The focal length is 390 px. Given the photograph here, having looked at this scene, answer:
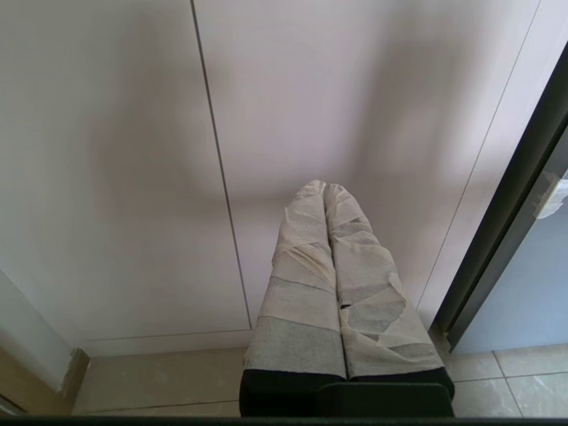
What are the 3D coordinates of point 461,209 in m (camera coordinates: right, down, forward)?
(0.363, -0.009, 0.800)

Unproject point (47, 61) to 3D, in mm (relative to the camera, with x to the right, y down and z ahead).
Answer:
(-317, -202, 524)

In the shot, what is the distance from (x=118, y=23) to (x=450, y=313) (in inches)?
40.20

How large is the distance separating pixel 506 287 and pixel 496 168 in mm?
304

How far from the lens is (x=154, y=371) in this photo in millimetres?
1098

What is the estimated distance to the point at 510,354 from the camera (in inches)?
44.38

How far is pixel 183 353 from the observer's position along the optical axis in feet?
3.705

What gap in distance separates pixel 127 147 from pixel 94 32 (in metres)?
0.176

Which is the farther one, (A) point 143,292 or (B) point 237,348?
(B) point 237,348

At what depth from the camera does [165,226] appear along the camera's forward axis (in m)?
0.762

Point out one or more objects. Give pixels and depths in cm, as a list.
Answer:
- cabinet doors [89,148]: 62.3 cm

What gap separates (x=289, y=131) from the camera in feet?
2.080

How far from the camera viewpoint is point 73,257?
0.797 m

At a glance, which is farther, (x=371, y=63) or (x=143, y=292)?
(x=143, y=292)

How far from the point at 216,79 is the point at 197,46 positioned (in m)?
0.052

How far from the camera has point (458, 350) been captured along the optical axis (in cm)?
108.4

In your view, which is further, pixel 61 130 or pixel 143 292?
pixel 143 292

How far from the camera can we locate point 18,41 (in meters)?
0.504
